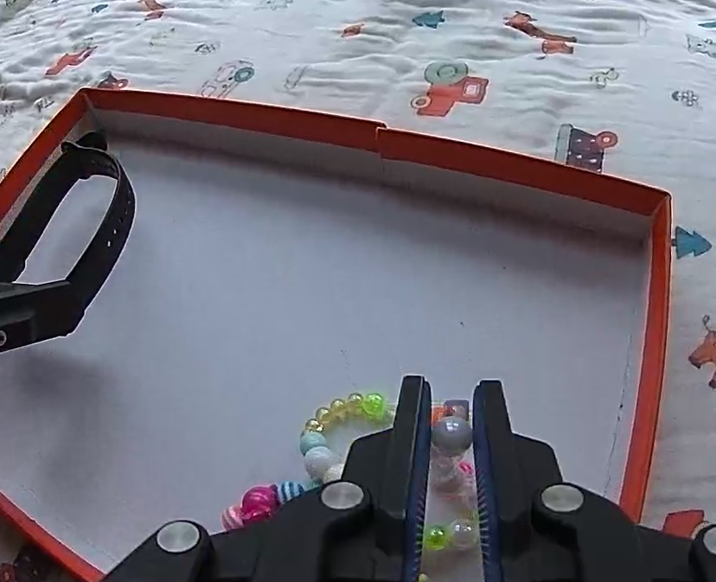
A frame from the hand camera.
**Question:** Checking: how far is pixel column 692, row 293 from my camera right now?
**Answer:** 0.177 meters

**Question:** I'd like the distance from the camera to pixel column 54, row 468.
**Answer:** 0.179 meters

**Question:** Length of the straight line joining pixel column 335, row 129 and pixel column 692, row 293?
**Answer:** 0.161 meters

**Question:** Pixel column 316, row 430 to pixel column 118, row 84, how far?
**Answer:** 0.259 meters

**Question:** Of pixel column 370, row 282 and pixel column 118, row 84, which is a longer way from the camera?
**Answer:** pixel column 118, row 84

